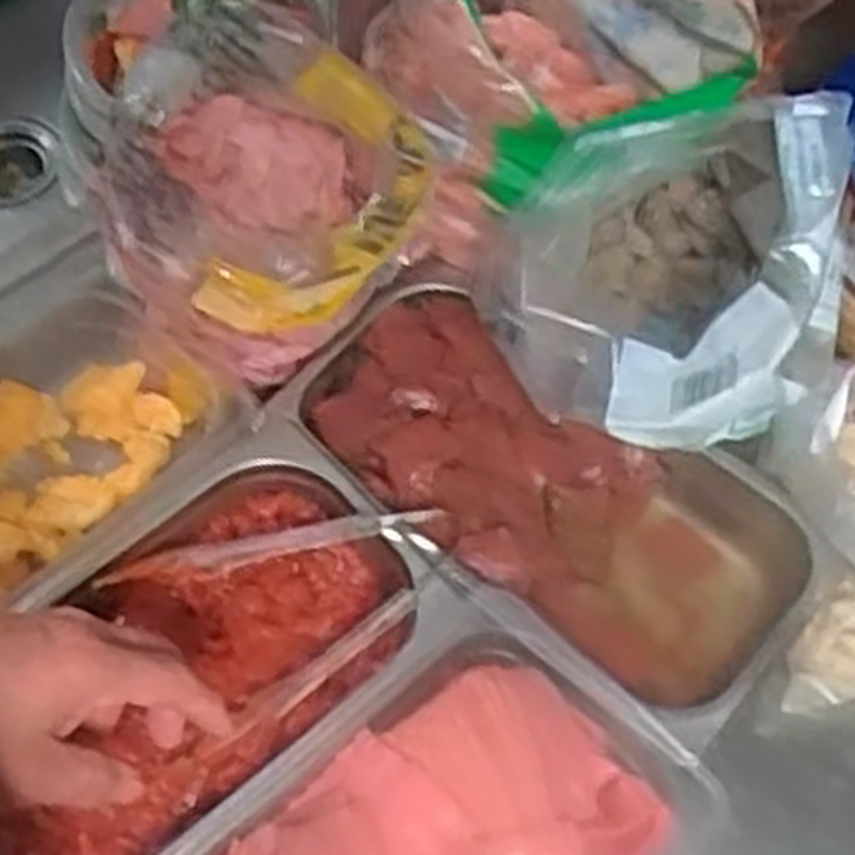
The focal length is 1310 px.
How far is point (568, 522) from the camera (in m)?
0.764
